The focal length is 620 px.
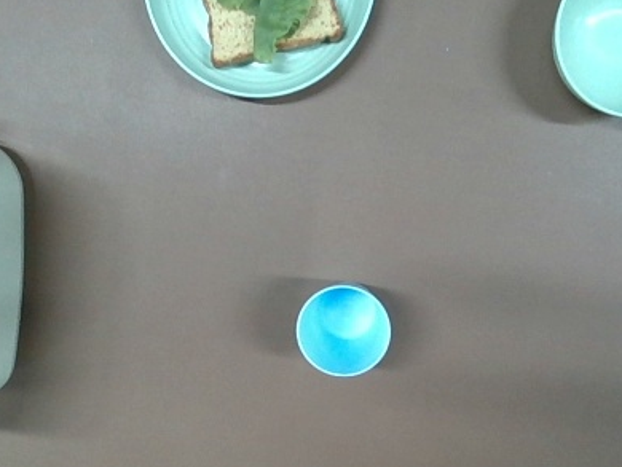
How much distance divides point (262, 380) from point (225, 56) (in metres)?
0.30

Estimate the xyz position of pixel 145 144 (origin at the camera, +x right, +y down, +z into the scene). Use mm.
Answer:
(-155, -83, 587)

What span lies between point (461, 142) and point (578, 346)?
0.22 m

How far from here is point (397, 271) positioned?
0.58m

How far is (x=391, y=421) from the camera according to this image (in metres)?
0.59

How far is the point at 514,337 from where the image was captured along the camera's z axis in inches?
22.85

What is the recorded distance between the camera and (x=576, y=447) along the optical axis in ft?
1.92

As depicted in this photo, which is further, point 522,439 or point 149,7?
point 522,439

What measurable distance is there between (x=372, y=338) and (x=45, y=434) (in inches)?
14.01

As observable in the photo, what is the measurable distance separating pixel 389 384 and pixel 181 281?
22.6 cm

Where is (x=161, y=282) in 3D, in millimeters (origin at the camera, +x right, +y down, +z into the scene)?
(-145, 49, 598)

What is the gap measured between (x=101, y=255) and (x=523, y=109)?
1.365 ft

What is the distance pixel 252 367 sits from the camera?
59.9 cm

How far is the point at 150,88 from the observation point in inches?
22.91

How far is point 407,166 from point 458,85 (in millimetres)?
83

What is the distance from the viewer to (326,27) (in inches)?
21.46

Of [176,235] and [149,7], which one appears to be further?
[176,235]

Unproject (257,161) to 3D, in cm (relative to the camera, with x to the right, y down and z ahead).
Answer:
(-5.0, -6.5, 58.2)

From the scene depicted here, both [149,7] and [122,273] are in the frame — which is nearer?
[149,7]

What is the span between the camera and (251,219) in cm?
58.7

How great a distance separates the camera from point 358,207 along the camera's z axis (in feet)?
1.90
